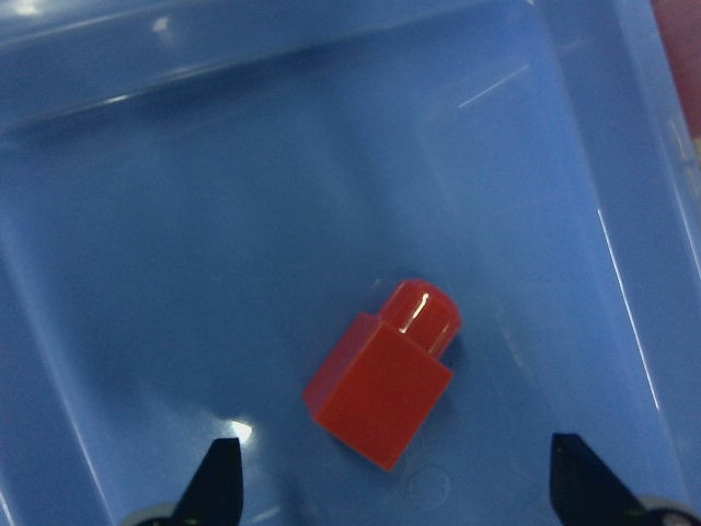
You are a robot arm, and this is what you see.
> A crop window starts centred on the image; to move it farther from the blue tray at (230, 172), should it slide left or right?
right
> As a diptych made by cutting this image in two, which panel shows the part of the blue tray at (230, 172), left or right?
left
